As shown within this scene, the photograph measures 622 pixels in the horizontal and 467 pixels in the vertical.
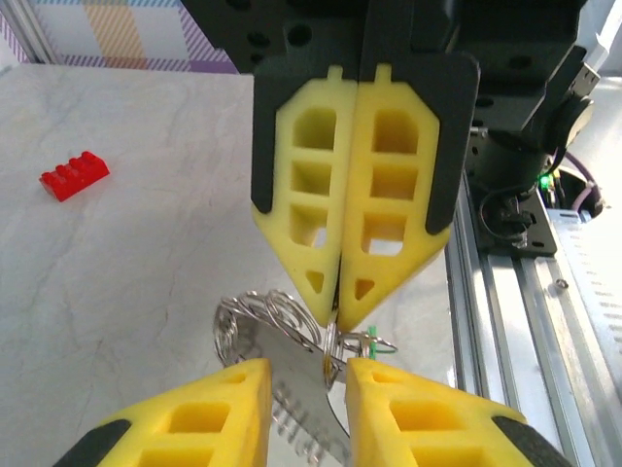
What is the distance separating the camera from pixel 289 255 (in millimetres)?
99

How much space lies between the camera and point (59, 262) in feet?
1.191

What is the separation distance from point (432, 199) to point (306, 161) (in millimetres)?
31

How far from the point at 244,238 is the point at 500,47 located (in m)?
0.304

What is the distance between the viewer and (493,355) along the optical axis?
292 millimetres

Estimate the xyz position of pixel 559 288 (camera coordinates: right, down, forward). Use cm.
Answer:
(22.1, 4.7, 33.0)

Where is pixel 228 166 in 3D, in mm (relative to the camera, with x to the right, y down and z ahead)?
(-92, -81, 458)

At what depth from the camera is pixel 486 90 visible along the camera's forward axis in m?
0.118

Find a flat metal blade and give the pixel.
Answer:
(292,384)

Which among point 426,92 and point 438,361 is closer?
point 426,92

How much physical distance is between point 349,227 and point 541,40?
0.230ft

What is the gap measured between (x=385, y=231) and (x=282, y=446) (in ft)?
0.700

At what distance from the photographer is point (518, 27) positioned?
99 mm

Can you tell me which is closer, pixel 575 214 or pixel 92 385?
pixel 92 385

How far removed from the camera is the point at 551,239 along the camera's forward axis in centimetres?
35.8

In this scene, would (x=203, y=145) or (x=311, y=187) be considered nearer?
(x=311, y=187)

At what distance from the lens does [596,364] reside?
28.3cm

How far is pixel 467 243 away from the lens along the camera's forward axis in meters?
0.366
